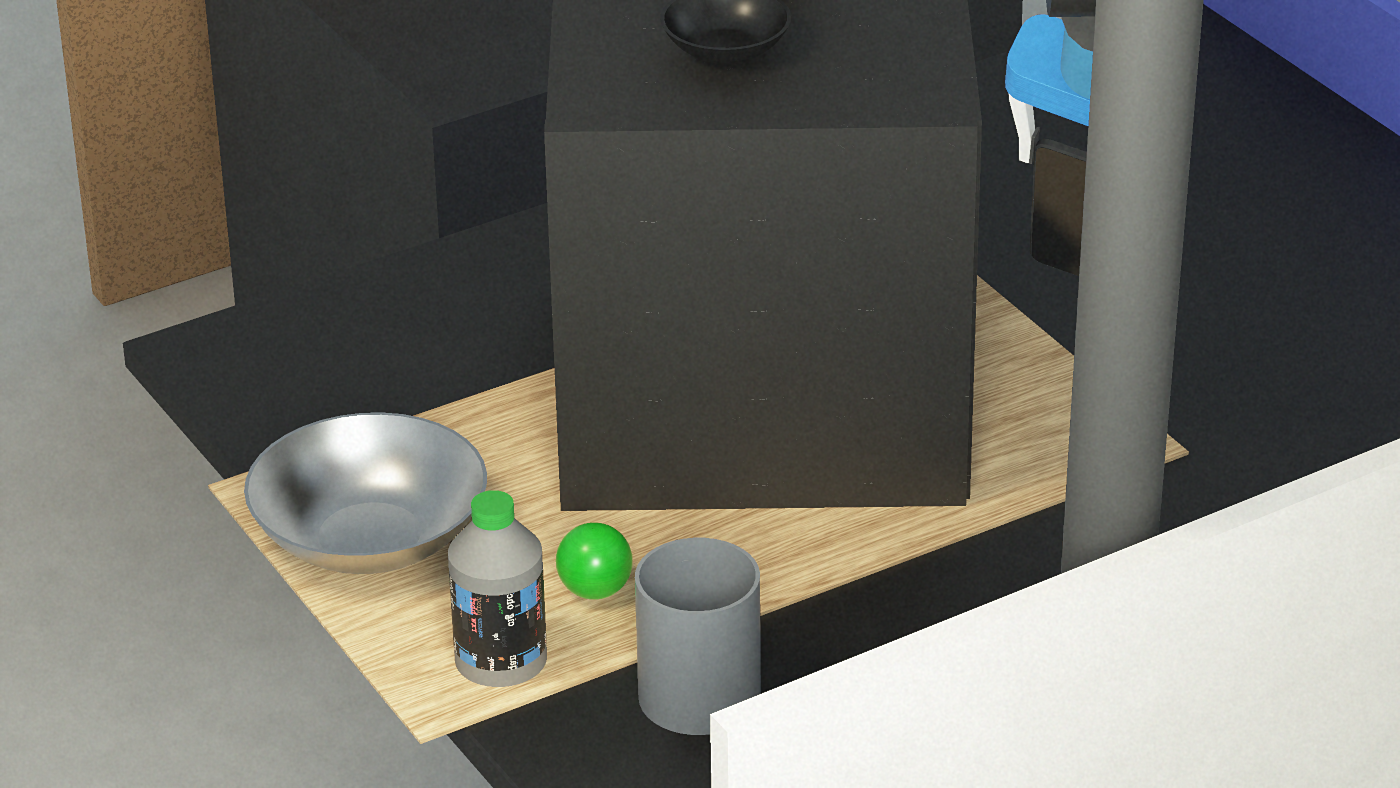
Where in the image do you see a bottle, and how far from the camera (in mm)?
(497, 596), 2753 mm

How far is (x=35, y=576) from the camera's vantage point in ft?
14.149

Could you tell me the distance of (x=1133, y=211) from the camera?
92.01 inches

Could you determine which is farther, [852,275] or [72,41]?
[72,41]

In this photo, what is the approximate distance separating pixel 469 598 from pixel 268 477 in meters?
0.263

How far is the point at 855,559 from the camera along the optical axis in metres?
2.917

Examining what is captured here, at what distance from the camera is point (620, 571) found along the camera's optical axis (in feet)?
9.364

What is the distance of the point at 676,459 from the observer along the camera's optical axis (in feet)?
9.663

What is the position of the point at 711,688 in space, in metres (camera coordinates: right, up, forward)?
(0.008, -0.206, 2.734)

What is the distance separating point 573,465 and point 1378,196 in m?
0.806

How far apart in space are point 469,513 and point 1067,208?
49.4cm

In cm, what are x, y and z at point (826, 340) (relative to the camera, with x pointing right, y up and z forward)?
(9.3, 3.9, 288.4)

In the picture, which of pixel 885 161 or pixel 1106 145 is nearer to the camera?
pixel 1106 145

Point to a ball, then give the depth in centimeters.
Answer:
(594,561), 284.5 centimeters

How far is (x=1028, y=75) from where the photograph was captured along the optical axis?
2.644 metres

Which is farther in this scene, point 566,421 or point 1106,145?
point 566,421

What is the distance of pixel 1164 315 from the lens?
7.877 ft

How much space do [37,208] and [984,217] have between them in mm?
1957

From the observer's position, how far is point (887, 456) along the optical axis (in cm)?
294.4
